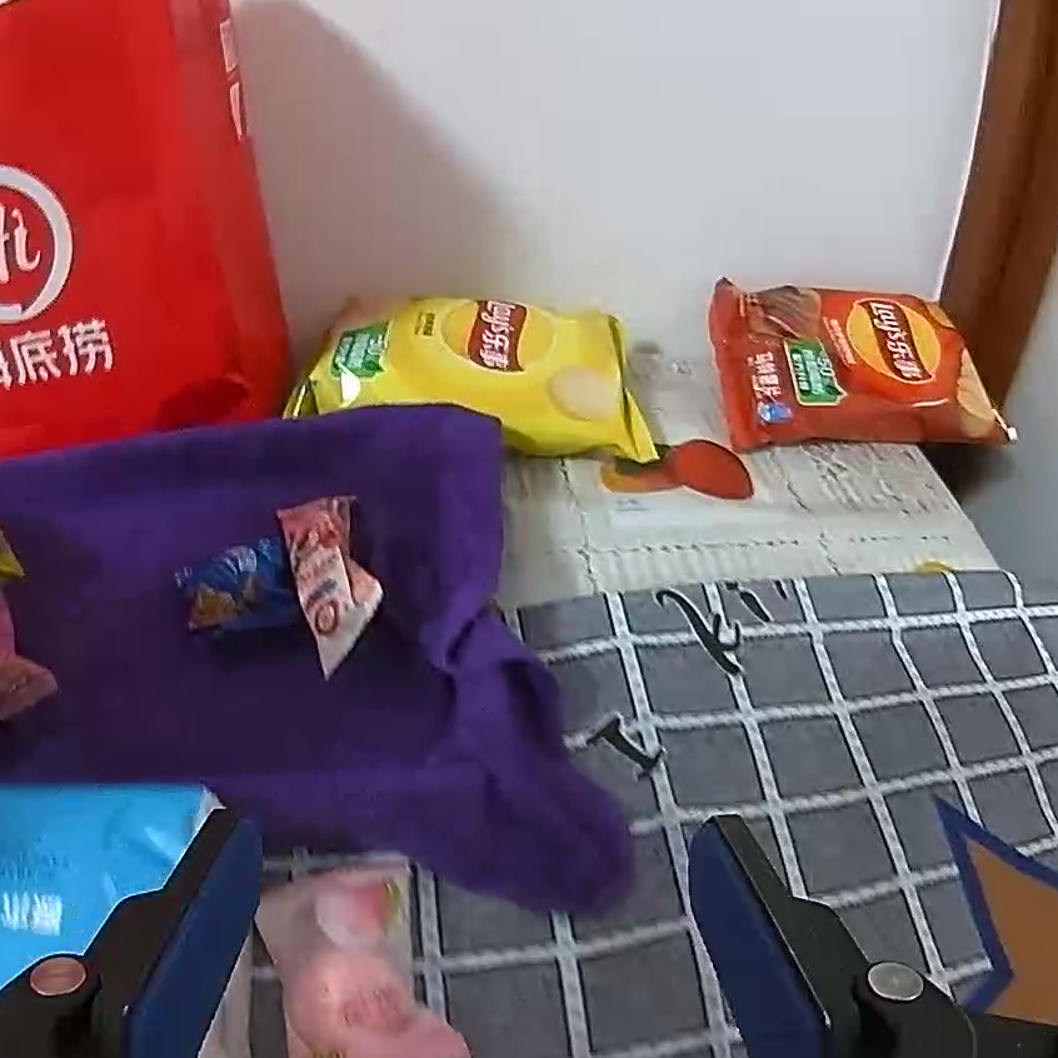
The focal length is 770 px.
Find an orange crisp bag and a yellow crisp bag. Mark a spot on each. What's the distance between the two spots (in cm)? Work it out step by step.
Orange crisp bag: pixel (849, 369), depth ≈ 39.8 cm
Yellow crisp bag: pixel (499, 369), depth ≈ 38.8 cm
Gap across the image ≈ 20.8 cm
Depth gap = 39.8 − 38.8 = 1.0 cm
Distance = √(gap across the image² + depth gap²) = √(20.8² + 1.0²) = 20.8 cm
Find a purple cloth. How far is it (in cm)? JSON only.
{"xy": [337, 725], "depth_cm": 27.7}
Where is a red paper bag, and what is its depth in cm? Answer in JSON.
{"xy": [24, 213], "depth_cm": 27.1}
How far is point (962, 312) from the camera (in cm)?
43.7
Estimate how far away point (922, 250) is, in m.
0.430
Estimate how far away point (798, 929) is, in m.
0.083
